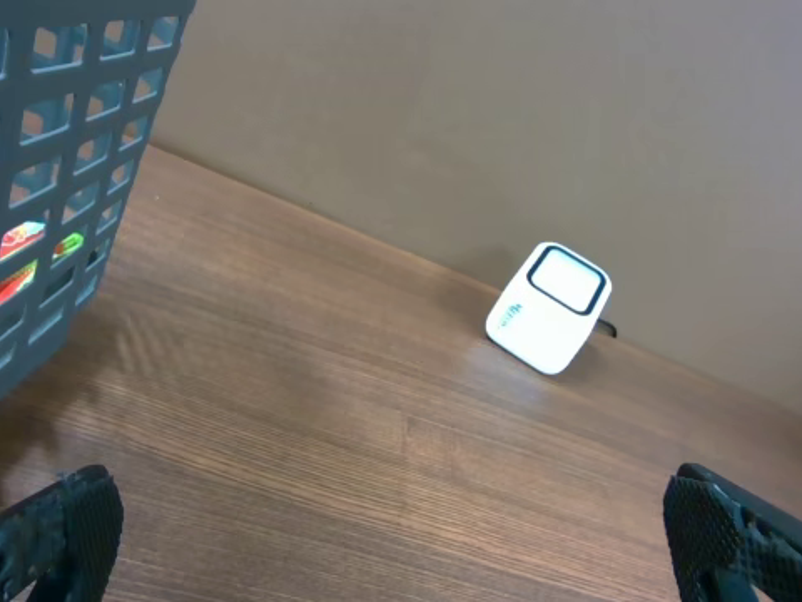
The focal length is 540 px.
Query: Check the wrist cam and decide if the hand goes up or down to aim at the grey basket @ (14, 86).
Result: Head up to aim at the grey basket.
Query: In the direction the gripper is pointing, how far off is the grey basket? A rough figure will do.
Result: 86 millimeters or so.
Query: Could you tell me how far to the left or right the grey basket is from the fingers? A rough figure will do.
Result: 105 millimeters to the left or so.
